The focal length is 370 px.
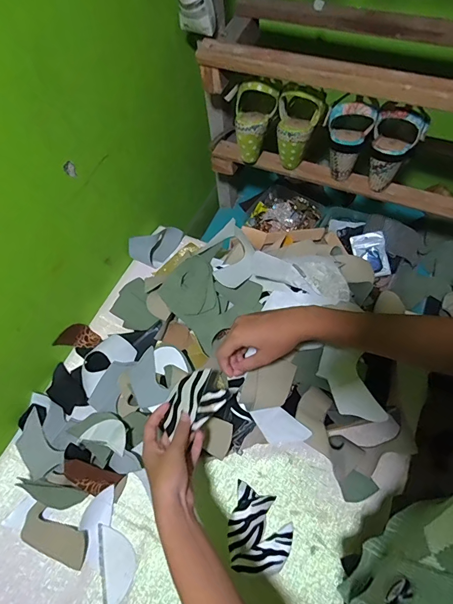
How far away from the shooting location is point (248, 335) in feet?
1.515

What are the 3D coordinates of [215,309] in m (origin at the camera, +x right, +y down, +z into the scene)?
(-0.018, 0.012, 0.592)

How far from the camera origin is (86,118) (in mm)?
552

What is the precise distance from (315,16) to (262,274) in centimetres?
47.0

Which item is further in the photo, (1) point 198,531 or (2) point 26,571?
(2) point 26,571

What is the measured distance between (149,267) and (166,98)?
0.338 m

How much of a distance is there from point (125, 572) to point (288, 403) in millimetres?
339

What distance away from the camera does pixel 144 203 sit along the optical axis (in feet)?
2.633

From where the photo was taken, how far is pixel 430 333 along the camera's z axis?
414 millimetres

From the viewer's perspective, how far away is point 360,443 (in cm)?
60.2

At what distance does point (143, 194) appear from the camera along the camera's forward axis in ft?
2.574

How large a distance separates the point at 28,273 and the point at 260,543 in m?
0.520

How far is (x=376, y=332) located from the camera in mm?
434

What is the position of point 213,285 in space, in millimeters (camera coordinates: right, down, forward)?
(-21, -28, 621)

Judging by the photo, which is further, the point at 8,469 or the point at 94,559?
the point at 8,469

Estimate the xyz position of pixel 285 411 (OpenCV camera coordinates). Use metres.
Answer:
(0.084, 0.156, 0.534)

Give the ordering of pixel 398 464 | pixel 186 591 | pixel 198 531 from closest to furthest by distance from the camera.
pixel 186 591
pixel 198 531
pixel 398 464

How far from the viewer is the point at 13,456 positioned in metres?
0.624

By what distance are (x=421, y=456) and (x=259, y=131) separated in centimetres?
120.4

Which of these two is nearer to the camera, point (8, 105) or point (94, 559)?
point (8, 105)

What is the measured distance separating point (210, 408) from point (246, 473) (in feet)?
0.581

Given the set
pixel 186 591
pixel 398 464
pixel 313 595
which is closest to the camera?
pixel 186 591

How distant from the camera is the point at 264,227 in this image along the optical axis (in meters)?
0.910
